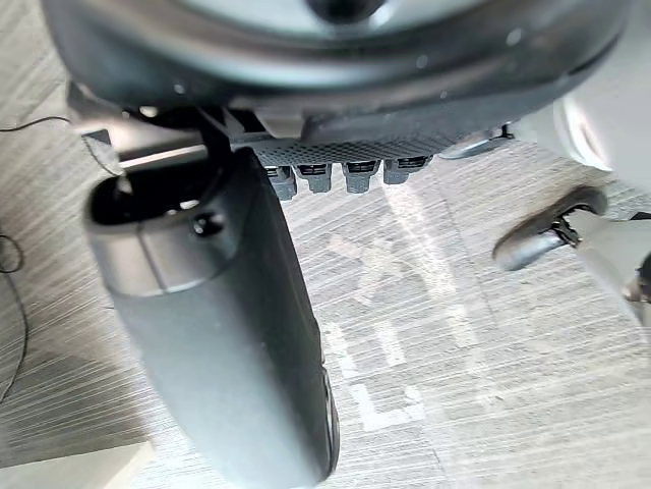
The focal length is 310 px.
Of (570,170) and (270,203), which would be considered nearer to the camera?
(270,203)

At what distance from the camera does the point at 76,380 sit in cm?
99.9

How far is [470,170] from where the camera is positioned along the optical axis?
1.811ft

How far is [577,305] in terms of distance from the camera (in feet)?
1.86

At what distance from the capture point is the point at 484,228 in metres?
0.57

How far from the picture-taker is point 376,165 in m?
0.13

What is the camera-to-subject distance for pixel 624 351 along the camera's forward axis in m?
0.57

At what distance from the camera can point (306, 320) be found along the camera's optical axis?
7.5 centimetres

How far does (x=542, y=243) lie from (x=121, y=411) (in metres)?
1.25

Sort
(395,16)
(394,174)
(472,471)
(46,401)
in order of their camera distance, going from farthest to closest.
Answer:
(46,401) > (472,471) > (394,174) > (395,16)

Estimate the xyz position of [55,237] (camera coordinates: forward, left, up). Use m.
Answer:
(0.856, 0.774, 0.030)

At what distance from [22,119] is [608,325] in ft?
4.61

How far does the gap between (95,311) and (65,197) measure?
32.9 centimetres

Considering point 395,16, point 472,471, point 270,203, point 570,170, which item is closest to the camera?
point 395,16

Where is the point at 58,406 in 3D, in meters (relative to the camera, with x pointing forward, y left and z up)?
(1.066, 0.963, -0.557)

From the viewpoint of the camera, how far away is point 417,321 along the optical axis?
2.139ft

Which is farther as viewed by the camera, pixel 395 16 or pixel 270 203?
pixel 270 203

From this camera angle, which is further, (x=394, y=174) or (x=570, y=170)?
(x=570, y=170)

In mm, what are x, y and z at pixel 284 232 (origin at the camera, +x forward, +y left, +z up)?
(71, 11, 4)

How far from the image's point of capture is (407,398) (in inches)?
27.82

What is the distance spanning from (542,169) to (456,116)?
58.1 cm

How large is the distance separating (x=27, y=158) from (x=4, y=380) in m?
0.90

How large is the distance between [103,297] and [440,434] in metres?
0.95
